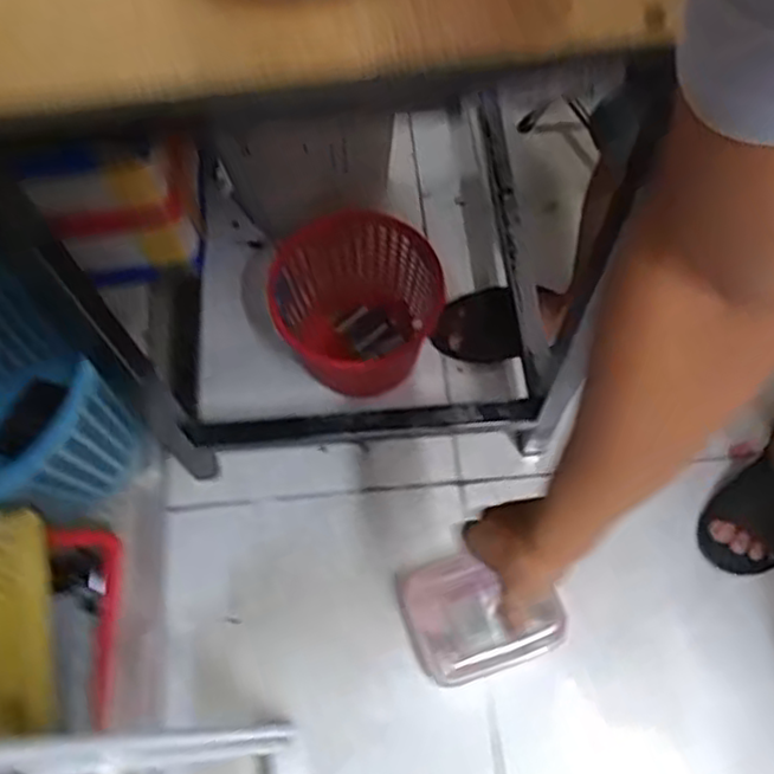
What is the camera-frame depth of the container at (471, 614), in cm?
90.0
